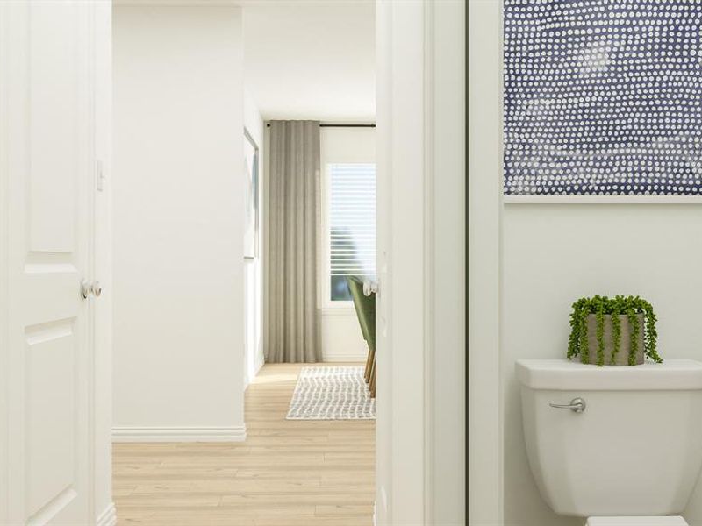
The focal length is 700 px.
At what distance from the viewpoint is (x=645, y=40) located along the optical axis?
173 centimetres

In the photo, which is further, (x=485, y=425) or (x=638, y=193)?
(x=638, y=193)

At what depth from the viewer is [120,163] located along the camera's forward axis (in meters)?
3.59

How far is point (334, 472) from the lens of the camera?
9.76ft

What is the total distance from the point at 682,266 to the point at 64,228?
5.27 feet

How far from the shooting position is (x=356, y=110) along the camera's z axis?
20.5 feet

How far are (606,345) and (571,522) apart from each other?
0.48 metres

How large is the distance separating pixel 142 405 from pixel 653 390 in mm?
2688

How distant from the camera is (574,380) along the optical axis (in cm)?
159

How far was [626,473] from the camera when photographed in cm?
159

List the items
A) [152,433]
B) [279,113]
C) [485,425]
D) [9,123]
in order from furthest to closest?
1. [279,113]
2. [152,433]
3. [9,123]
4. [485,425]

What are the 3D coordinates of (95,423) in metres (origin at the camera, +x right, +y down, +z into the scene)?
(-0.78, 0.49, 2.15)

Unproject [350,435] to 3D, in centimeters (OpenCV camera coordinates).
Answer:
(0, 90, 364)

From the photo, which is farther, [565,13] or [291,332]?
[291,332]

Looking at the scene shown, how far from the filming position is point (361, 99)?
5839 millimetres

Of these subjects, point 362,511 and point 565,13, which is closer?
point 565,13

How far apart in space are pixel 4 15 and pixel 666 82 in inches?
61.3

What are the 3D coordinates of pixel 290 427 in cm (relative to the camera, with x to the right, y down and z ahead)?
(-34, 91, 385)

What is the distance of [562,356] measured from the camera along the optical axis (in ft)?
5.71

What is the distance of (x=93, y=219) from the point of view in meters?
2.11

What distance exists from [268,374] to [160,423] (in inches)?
90.4

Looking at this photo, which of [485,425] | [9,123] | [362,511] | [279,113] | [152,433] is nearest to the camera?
[485,425]

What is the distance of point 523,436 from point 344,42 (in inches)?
125
